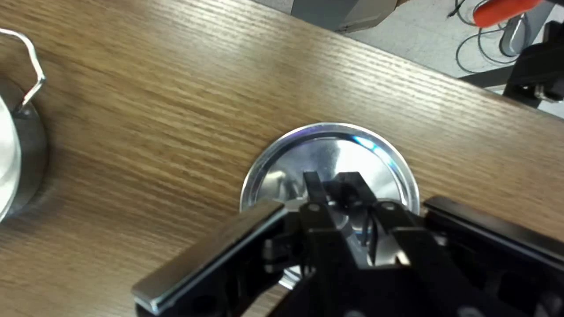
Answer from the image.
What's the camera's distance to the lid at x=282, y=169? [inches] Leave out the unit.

6.9

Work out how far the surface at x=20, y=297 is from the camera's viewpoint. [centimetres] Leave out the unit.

18.1

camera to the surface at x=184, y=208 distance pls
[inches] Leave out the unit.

7.1

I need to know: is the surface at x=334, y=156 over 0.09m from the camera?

Yes.

